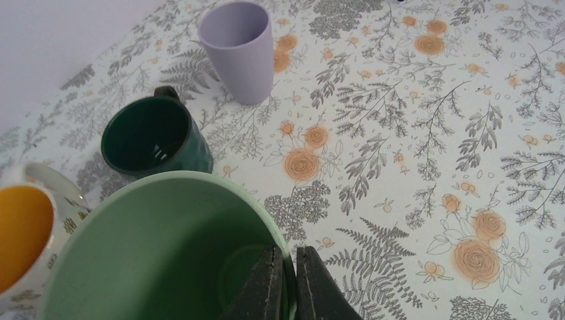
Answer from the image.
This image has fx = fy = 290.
What is the distance between the camera and the point at [131, 59]?
A: 0.267 meters
B: 0.767 meters
C: 0.453 meters
C: 0.453 meters
How far away from the viewer does the point at [274, 85] sit?
A: 0.245 meters
B: 0.397 meters
B: 0.397 meters
Farther one, the point at [342, 31] or the point at [86, 193]?
A: the point at [342, 31]
B: the point at [86, 193]
A: the point at [342, 31]
Let me check the distance from the point at [274, 289] to the point at [92, 107].
A: 0.220 meters
B: 0.452 meters
C: 0.107 meters
B: 0.452 meters
